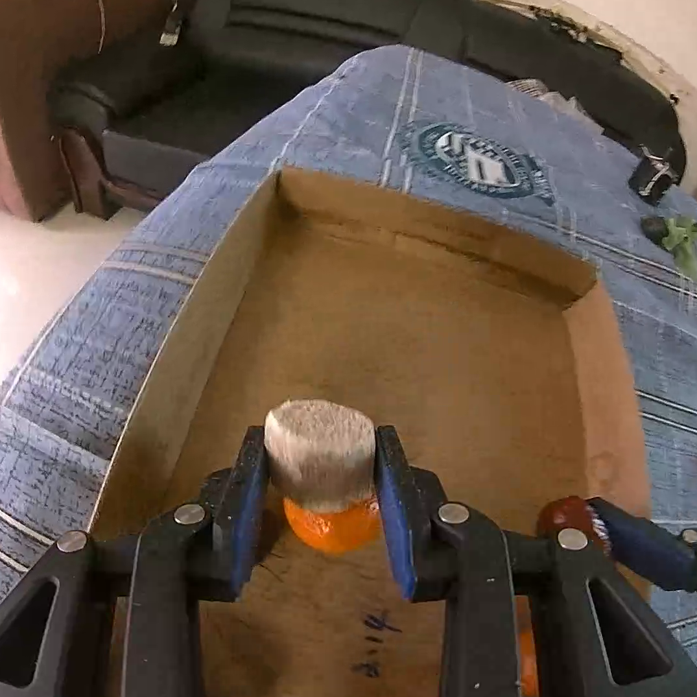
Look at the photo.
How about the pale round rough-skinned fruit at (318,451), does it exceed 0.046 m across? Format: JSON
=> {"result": false}
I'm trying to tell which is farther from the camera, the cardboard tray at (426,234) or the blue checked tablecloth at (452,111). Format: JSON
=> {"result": "blue checked tablecloth"}
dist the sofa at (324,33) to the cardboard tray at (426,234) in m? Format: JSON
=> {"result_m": 1.209}
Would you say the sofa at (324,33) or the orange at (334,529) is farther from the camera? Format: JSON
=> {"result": "sofa"}
